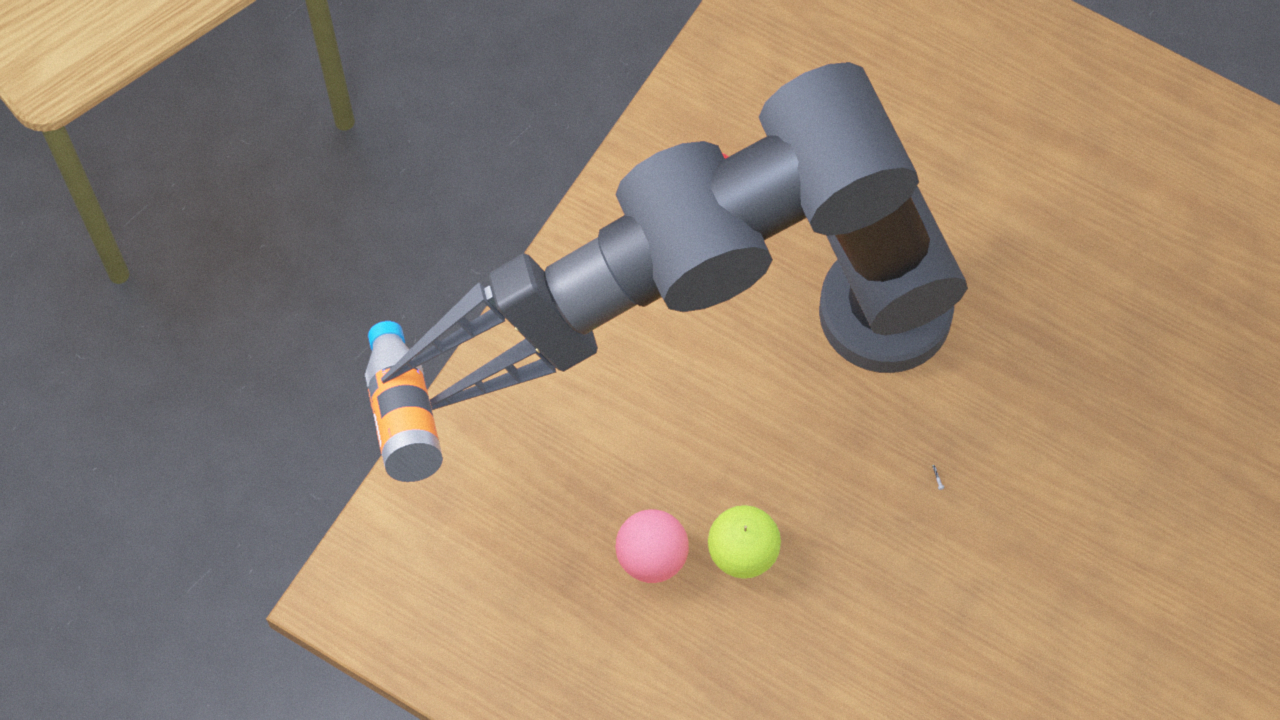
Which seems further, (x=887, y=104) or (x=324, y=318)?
(x=324, y=318)

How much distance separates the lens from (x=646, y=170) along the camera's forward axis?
82.29 inches

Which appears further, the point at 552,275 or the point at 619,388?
the point at 619,388

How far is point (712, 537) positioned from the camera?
232.1 centimetres

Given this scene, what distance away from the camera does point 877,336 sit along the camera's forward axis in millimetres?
2411

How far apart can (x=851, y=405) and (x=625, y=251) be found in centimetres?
41.2

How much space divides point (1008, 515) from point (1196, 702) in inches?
9.43

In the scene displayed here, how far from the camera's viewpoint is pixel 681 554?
2.31 m

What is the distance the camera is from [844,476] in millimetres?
2392

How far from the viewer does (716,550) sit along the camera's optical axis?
7.596 feet

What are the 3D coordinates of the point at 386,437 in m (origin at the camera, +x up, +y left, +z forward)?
(-0.065, 0.211, 2.131)

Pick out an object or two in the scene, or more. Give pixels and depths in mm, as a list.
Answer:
- ball (652,546): 2297 mm

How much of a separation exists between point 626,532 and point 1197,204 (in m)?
0.67

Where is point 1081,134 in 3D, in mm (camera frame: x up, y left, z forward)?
(223, -437, 2535)

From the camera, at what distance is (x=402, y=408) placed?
2.14 m

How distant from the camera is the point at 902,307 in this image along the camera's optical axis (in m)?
2.31

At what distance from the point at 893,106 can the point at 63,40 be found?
1.12 meters

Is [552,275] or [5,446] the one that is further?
[5,446]
